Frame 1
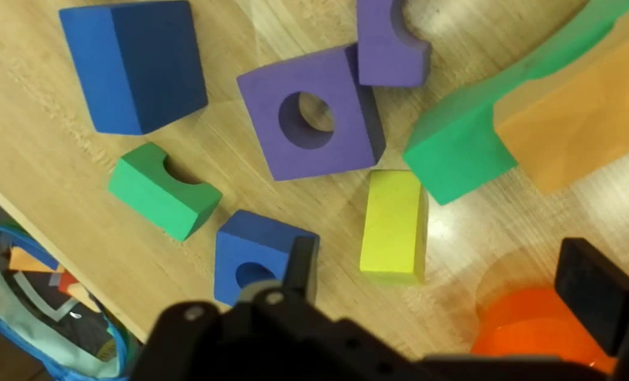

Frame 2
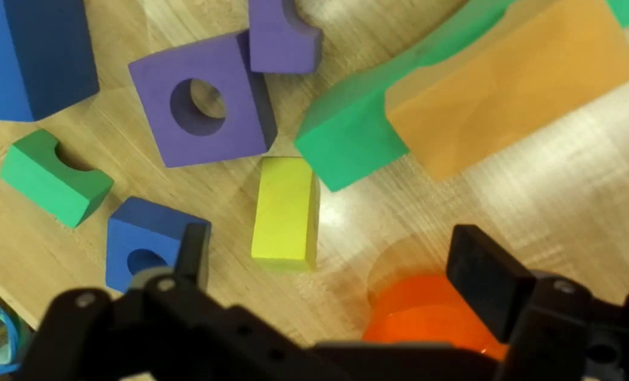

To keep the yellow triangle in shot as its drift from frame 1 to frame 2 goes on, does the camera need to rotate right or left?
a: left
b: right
a: left

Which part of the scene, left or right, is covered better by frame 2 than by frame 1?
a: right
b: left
a: right

